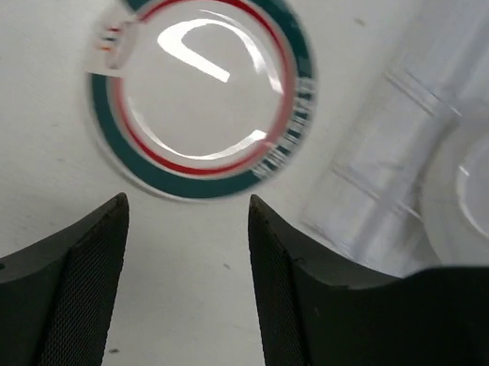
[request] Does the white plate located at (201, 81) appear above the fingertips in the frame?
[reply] yes
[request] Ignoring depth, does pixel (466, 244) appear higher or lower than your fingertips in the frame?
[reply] lower
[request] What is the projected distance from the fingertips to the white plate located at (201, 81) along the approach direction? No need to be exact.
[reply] 7 inches
